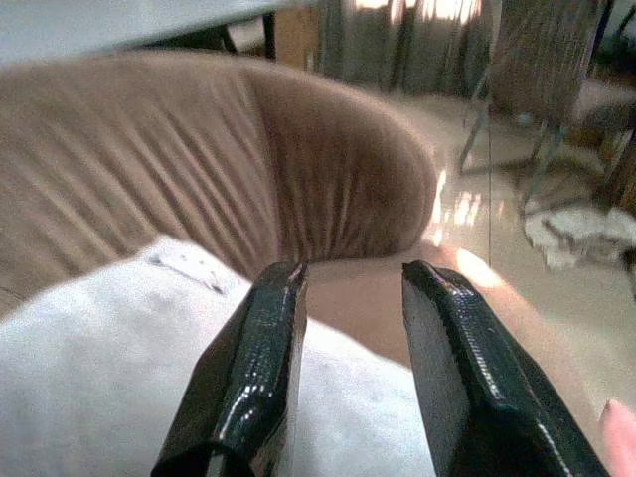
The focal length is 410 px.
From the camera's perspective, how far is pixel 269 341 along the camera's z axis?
6.6cm

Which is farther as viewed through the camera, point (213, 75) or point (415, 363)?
point (213, 75)

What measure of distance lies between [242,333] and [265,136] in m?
0.576

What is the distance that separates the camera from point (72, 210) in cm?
38.6

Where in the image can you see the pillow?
(100, 369)

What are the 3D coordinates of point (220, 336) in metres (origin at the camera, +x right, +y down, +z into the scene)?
(-0.017, 0.016, 0.070)

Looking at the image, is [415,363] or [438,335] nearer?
[438,335]

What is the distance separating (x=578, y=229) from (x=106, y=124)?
1.367 metres

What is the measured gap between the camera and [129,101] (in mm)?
480

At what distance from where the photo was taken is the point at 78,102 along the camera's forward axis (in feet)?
1.421

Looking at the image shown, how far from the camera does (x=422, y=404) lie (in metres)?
0.088

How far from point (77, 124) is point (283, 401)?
46.1 cm

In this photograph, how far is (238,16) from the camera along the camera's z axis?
2.951 ft

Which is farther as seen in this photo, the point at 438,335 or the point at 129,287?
the point at 129,287

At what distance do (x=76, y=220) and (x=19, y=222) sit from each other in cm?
5.0

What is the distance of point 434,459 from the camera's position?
76 millimetres

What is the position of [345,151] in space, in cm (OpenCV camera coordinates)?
(4.0, -14.2, 64.8)

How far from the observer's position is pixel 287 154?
62.8cm
